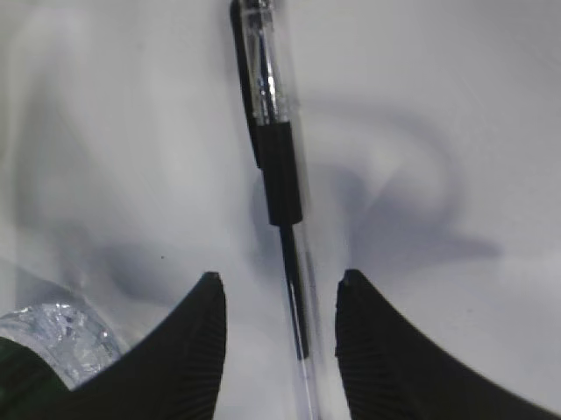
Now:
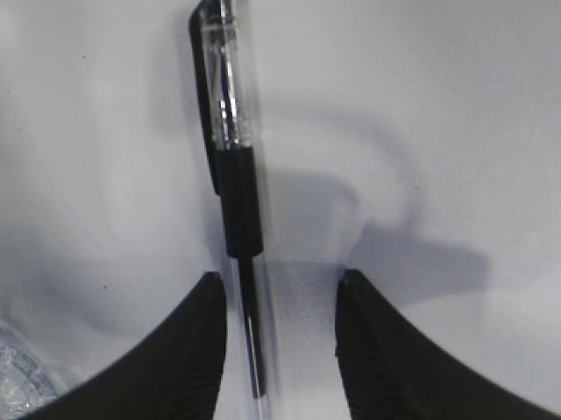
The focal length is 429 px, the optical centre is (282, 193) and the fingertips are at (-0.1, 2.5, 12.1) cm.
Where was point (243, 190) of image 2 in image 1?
[282, 162]
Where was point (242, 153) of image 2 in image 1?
[280, 127]
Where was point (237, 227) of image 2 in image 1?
[277, 197]
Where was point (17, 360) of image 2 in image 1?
[87, 324]
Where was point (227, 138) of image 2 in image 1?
[266, 114]
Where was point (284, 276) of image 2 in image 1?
[324, 244]
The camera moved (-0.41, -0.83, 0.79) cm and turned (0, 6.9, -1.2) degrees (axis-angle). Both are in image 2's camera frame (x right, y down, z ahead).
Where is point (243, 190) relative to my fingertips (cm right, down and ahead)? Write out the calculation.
In image 1: (282, 162)
Lens distortion: small
Corrected for the turn = (282, 162) rotated by (0, -6.9, 1.2) degrees = (231, 161)
Shift in y = 161 - 190 = -29 px
Pixels from centre = 161 - 193 = -32 px
Depth = (focal length · move down - pixels from centre · move ahead) / shift = (429 · (-0.83) - (-32) · 0.79) / (-29) = (-356.07 - (-25.28)) / (-29) = -330.79 / (-29) = 11.4 cm
Right of the camera = (x - centre x) · depth / focal length = (243 - 282) · 11.4 / 429 = -1.0 cm
Down from the camera = (y - centre y) · depth / focal length = (190 - 193) · 11.4 / 429 = -0.1 cm
Offset = (right, down, depth) - fingertips = (-1.0, -0.1, 11.4) - (-0.1, 2.5, 12.1) = (-0.9, -2.6, -0.7) cm
Between the fingers? no
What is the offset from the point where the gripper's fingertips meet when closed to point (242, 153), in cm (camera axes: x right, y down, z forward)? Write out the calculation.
In image 1: (280, 127)
Lens distortion: small
Corrected for the turn = (280, 127) rotated by (0, -6.9, 1.2) degrees = (229, 126)
Shift in y = 126 - 153 = -27 px
Pixels from centre = 126 - 193 = -67 px
Depth = (focal length · move down - pixels from centre · move ahead) / shift = (429 · (-0.83) - (-67) · 0.79) / (-27) = (-356.07 - (-52.93)) / (-27) = -303.14 / (-27) = 11.2 cm
Right of the camera = (x - centre x) · depth / focal length = (242 - 282) · 11.2 / 429 = -1.0 cm
Down from the camera = (y - centre y) · depth / focal length = (153 - 193) · 11.2 / 429 = -1.0 cm
Offset = (right, down, depth) - fingertips = (-1.0, -1.0, 11.2) - (-0.1, 2.5, 12.1) = (-0.9, -3.5, -0.9) cm
Between the fingers? no
